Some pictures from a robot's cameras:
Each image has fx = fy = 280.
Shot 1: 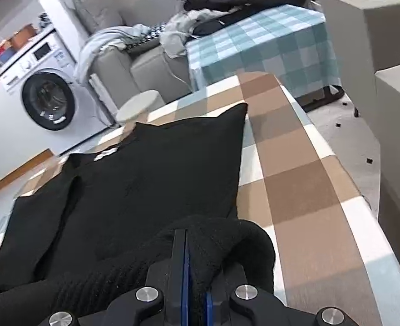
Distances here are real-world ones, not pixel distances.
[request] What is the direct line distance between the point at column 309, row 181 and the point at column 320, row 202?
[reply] Roughly 3.0 centimeters
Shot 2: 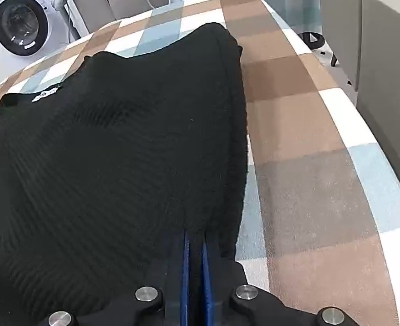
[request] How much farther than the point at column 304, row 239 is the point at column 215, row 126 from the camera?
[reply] Roughly 5.1 centimeters
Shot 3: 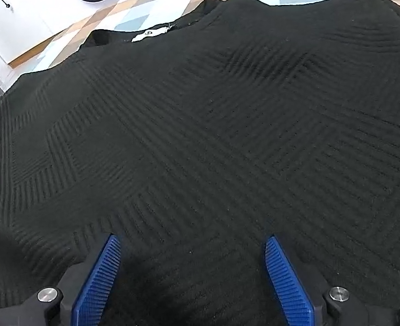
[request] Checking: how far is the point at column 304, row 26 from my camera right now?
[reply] Roughly 20.5 centimeters
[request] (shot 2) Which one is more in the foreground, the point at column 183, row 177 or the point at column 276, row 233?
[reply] The point at column 276, row 233
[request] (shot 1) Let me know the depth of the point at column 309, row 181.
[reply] Roughly 25.6 centimeters
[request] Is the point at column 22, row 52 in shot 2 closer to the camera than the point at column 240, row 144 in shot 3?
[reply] No
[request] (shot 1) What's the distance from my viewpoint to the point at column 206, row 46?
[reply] Roughly 124.6 centimeters
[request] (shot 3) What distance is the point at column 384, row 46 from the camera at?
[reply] Roughly 16.3 centimeters
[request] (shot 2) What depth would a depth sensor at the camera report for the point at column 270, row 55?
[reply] Roughly 26.1 centimeters
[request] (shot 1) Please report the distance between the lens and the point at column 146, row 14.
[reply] Roughly 206.5 centimeters
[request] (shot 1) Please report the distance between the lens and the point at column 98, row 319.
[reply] Roughly 7.1 centimeters
